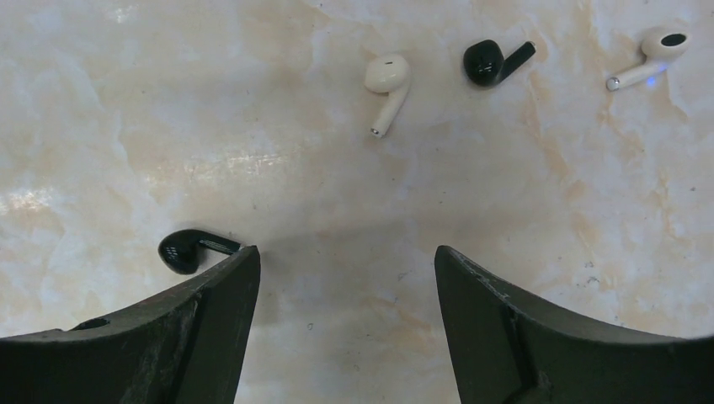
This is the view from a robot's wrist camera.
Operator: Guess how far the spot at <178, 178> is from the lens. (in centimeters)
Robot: 15.0 cm
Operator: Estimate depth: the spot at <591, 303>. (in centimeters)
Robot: 16.7 cm
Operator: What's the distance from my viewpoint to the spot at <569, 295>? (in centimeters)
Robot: 16.6 cm
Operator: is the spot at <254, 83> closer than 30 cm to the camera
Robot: yes
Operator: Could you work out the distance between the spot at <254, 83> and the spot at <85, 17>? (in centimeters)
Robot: 7.0 cm
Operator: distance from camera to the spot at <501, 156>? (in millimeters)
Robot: 157 mm
